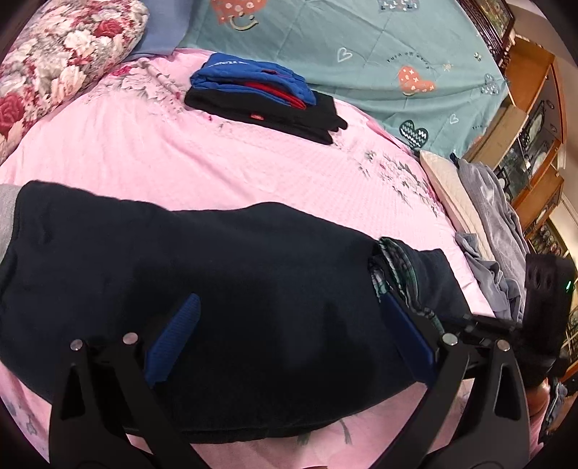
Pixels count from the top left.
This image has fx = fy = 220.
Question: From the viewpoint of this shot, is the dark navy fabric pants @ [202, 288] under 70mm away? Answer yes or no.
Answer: no

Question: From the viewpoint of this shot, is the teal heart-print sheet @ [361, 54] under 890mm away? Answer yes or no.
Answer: yes

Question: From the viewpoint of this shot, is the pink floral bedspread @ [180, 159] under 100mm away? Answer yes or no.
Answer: no

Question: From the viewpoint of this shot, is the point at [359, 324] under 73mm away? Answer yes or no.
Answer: no

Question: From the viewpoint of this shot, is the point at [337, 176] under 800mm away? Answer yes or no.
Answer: yes

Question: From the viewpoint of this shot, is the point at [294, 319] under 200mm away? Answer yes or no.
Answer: yes

